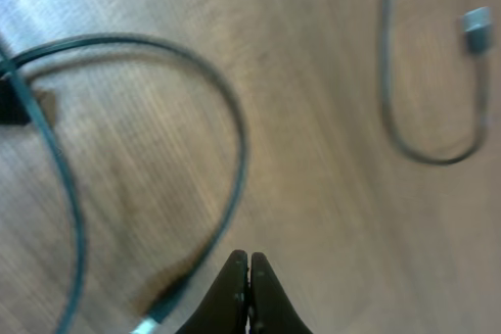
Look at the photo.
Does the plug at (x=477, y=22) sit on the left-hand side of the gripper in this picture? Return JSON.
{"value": false}
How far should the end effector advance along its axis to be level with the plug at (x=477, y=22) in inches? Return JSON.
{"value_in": 7.1}
